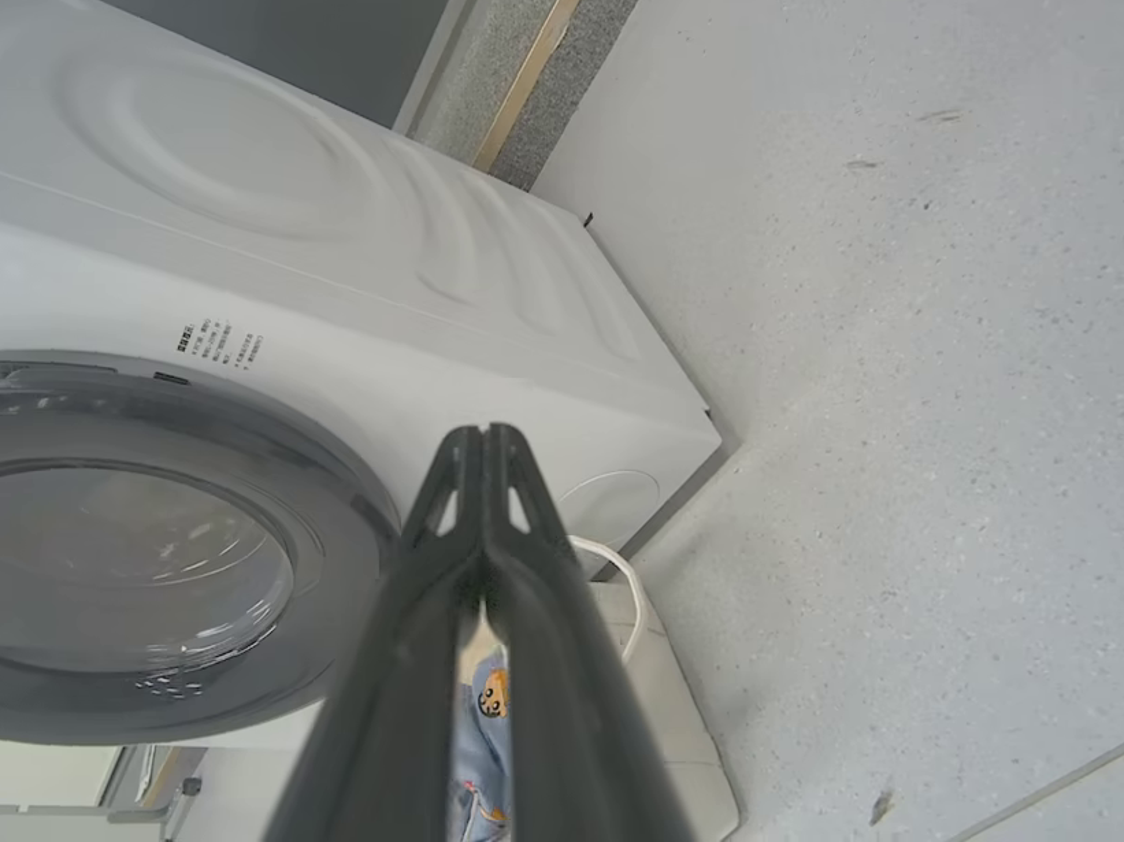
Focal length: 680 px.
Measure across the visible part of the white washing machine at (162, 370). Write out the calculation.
Physical span ≈ 69.2 cm
Edges: (158, 739), (167, 33)
Apparent span = √((167 - 158)² + (739 - 33)²) = 706 px
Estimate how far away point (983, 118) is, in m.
0.52
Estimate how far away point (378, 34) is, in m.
1.24
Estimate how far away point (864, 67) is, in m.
0.64
